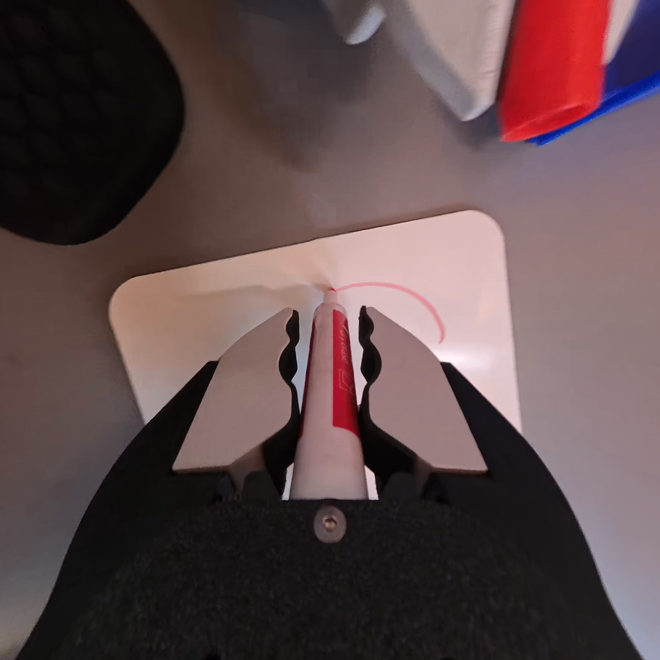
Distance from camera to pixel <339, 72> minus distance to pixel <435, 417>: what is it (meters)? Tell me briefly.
It's 0.072 m farther away.

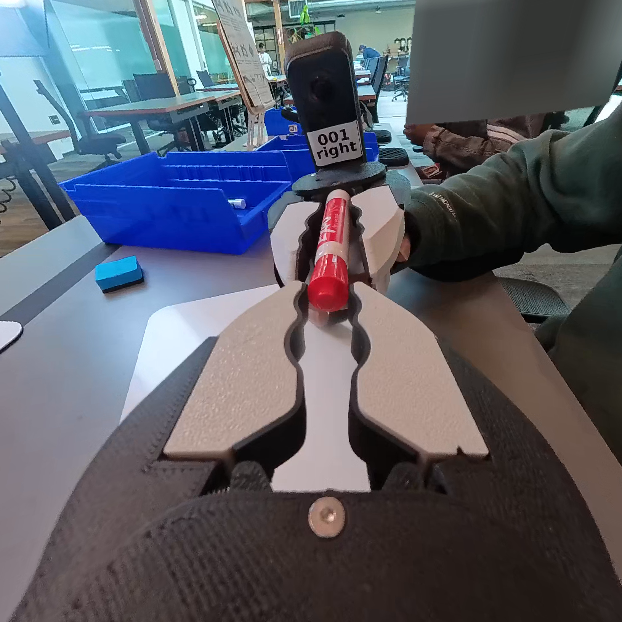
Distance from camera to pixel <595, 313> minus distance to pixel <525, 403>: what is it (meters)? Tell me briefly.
It's 0.038 m farther away.

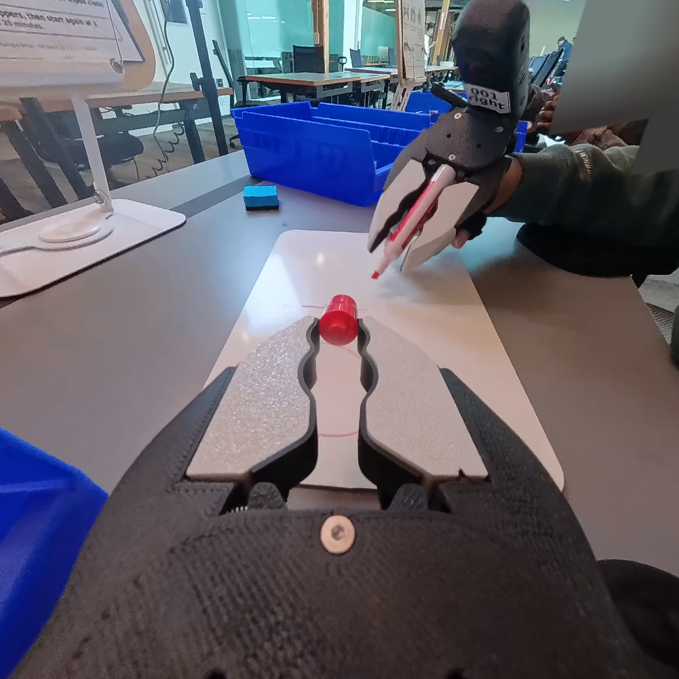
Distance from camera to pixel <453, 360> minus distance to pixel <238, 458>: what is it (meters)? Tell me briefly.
It's 0.162 m farther away.

